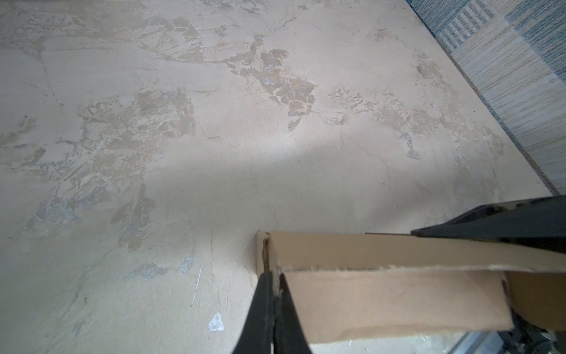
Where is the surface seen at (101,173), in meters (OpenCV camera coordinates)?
(-0.212, 0.004, 0.248)

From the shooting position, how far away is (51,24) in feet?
0.98

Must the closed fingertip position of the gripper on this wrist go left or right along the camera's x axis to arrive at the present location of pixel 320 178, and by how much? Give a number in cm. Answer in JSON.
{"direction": "right", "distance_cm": 8.0}

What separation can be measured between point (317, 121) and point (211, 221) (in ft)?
0.78

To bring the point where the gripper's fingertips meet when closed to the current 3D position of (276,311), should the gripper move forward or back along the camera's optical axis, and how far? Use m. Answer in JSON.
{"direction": "back", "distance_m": 0.024}

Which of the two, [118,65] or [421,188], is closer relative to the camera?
[118,65]

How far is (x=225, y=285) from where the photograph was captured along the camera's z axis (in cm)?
23.8

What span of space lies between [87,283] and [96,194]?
0.09 meters

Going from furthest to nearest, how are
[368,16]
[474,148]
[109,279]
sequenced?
[368,16] → [474,148] → [109,279]

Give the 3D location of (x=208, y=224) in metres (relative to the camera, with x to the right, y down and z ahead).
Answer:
(-0.082, 0.065, 0.256)

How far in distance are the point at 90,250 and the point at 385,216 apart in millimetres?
399

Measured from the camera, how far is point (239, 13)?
40.2 centimetres

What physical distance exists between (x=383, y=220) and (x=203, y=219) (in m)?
0.28

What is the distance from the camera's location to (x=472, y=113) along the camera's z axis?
18.70 inches

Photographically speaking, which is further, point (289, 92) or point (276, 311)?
point (289, 92)

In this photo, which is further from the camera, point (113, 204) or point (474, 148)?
point (474, 148)

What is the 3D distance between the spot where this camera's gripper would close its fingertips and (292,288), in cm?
2.1

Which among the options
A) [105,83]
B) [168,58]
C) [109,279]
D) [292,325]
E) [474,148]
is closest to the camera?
[292,325]

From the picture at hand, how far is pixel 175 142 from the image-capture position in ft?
0.93

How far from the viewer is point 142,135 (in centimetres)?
27.5

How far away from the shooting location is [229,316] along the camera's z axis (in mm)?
229

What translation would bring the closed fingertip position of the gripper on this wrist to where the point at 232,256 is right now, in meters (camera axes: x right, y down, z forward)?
(-0.049, 0.050, 0.156)

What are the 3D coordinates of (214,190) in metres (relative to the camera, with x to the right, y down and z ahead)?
(-0.079, 0.025, 0.273)

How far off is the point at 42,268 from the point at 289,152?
1.036 feet

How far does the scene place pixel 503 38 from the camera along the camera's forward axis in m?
0.47

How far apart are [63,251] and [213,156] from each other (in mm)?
189

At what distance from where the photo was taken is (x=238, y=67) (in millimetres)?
354
